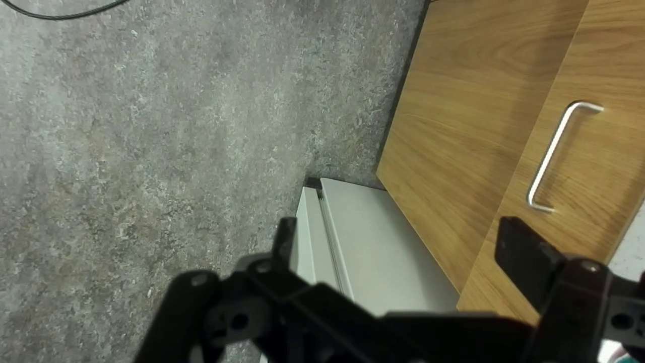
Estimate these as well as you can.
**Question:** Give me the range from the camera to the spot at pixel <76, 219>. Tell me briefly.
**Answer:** The distance from the camera to the spot at pixel <76, 219> is 118.3 cm.

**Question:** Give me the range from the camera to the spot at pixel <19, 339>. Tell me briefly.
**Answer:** The distance from the camera to the spot at pixel <19, 339> is 131.8 cm.

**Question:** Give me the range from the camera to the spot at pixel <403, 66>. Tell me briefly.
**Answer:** The distance from the camera to the spot at pixel <403, 66> is 108.2 cm.

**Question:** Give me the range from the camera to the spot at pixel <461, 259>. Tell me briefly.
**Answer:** The distance from the camera to the spot at pixel <461, 259> is 52.9 cm.

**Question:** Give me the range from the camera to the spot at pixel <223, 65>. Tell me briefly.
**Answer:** The distance from the camera to the spot at pixel <223, 65> is 104.8 cm.

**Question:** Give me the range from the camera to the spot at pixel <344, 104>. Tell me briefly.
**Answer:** The distance from the camera to the spot at pixel <344, 104> is 111.0 cm.

